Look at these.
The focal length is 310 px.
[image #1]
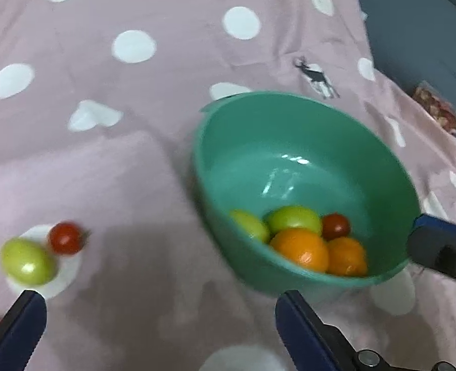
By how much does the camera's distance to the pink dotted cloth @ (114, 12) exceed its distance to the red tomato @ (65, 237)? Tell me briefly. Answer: Estimated 229 mm.
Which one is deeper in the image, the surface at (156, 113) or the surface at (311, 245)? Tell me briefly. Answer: Probably the surface at (156, 113).
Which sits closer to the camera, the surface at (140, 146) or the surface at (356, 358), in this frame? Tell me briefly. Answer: The surface at (356, 358), by the look of it.
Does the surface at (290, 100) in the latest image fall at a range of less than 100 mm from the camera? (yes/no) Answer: No.
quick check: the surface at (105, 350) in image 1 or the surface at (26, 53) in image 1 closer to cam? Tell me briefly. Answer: Should be the surface at (105, 350) in image 1.
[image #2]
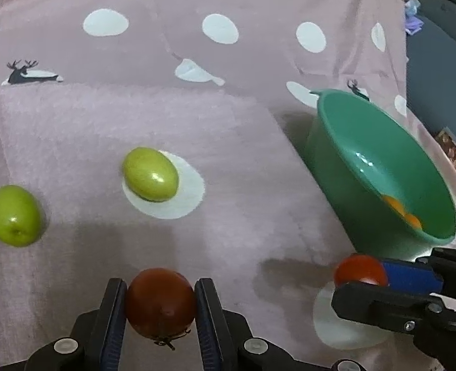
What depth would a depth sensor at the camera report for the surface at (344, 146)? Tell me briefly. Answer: I'd say 388 mm.
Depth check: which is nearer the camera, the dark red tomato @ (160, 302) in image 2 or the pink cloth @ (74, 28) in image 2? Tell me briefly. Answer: The dark red tomato is closer.
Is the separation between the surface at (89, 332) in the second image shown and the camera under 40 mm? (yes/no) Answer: No.
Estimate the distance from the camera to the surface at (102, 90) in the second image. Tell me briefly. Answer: It's 259 mm away.
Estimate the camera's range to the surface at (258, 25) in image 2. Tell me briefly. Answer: Around 539 mm.
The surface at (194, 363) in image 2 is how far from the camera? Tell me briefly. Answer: Depth: 165 mm.
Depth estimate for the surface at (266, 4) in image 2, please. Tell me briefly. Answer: 545 mm or so.
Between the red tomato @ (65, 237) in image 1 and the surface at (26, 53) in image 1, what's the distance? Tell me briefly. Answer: Roughly 351 mm in a straight line.
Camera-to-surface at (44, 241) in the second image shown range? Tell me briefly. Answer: That's 175 mm.
